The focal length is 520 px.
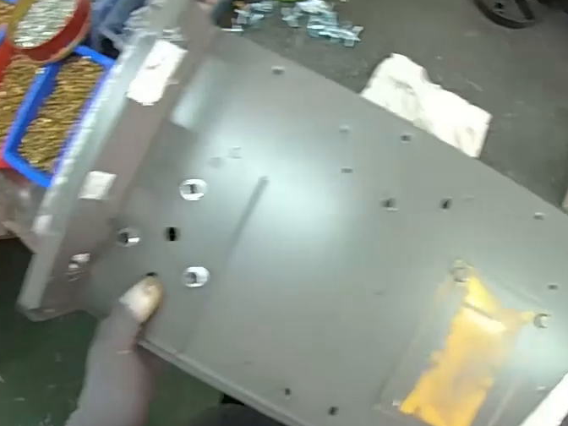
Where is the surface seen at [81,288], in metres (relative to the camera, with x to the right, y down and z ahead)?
(-0.166, 0.055, 0.394)

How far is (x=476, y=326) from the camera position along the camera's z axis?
0.36 metres

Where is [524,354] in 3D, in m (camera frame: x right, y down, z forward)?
(0.183, 0.108, 0.356)

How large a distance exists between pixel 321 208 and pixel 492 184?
0.13 metres

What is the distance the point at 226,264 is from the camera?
0.39 meters

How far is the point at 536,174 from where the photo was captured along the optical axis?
49.8cm

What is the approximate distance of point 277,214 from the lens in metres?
0.39

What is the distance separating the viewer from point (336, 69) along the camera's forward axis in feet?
1.74

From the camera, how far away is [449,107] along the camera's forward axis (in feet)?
1.65

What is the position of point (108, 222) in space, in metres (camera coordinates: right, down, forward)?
(-0.140, 0.004, 0.396)

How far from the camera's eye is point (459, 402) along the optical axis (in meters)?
0.36

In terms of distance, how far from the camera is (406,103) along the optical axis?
0.50 meters

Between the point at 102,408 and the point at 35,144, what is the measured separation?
0.32 metres

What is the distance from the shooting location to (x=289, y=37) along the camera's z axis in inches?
21.10
